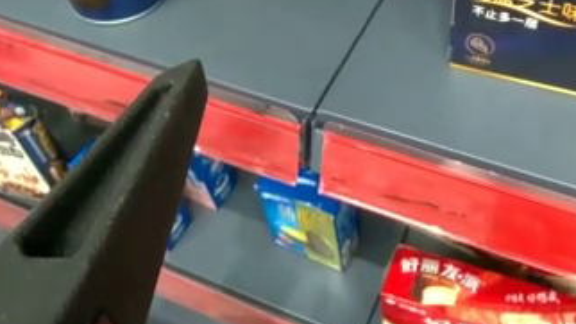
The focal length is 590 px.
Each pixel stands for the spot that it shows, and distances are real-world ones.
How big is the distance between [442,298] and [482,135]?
30.5 centimetres

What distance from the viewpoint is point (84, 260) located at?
8.1cm

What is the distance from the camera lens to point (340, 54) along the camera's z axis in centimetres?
37.1

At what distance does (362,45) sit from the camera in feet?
1.226

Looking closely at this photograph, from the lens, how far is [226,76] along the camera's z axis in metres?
0.375

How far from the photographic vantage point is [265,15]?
1.318ft

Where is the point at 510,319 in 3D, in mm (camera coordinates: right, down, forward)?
(215, 152, 559)

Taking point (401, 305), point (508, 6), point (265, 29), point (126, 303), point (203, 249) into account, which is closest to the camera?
point (126, 303)

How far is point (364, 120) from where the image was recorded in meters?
0.340

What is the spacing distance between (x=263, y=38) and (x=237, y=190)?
1.464ft

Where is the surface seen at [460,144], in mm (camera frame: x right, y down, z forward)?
(97, -10, 321)

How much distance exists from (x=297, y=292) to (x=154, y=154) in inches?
25.75

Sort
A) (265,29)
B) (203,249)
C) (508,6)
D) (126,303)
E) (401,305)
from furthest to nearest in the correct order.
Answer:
(203,249) > (401,305) > (265,29) > (508,6) > (126,303)

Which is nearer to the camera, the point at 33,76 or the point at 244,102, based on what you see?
the point at 244,102

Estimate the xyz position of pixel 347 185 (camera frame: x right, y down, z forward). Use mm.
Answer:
(36, 13, 350)

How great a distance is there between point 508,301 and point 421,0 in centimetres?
32.9

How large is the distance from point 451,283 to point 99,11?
40.4 centimetres

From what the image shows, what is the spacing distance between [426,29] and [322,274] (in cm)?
42.9

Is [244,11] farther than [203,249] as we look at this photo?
No

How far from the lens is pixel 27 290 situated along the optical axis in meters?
0.078

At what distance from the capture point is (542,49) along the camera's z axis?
313 mm

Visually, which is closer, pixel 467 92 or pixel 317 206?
pixel 467 92

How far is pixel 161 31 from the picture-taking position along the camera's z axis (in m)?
0.406
